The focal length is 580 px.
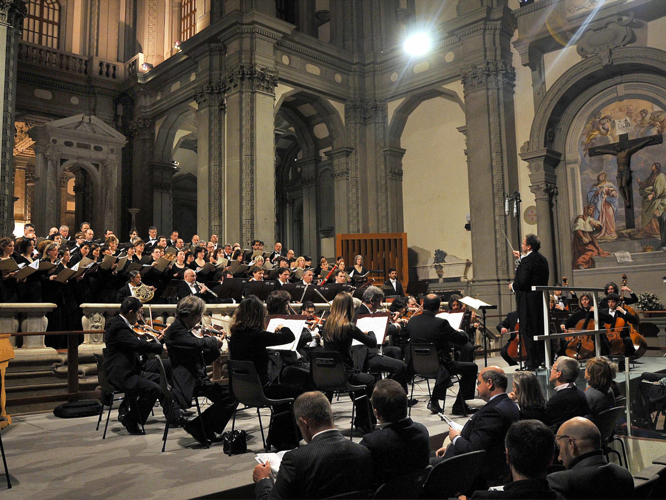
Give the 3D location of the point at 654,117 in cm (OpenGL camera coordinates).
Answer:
(768, 316, -1399)

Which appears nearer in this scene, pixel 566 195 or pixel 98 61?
pixel 566 195

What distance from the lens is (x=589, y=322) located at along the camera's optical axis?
9.39 m

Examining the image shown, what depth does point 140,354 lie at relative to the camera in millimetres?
6236

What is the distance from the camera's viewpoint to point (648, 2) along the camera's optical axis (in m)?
13.4

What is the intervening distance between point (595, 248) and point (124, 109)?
16320 mm

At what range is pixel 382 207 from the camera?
60.6 ft

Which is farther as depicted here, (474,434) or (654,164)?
(654,164)

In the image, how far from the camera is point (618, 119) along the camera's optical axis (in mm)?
14614

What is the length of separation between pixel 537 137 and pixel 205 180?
9260 millimetres

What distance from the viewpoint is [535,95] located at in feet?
52.0

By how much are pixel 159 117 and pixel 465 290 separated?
11.9 meters

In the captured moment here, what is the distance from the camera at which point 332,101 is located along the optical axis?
61.0ft

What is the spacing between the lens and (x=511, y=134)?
16047mm

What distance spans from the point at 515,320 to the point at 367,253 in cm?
778

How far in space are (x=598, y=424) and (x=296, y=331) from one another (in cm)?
273

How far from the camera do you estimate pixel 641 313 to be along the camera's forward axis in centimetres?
1270

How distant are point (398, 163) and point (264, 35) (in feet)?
18.8

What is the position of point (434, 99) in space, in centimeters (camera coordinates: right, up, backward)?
(317, 468, -1817)

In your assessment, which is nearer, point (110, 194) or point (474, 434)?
point (474, 434)

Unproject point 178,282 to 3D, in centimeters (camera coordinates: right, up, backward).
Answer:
(-252, -53, -947)

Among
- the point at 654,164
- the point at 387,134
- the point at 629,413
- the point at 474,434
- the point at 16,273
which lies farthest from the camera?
the point at 387,134

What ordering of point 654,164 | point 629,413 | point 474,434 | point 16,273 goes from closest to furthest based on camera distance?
point 474,434 < point 629,413 < point 16,273 < point 654,164
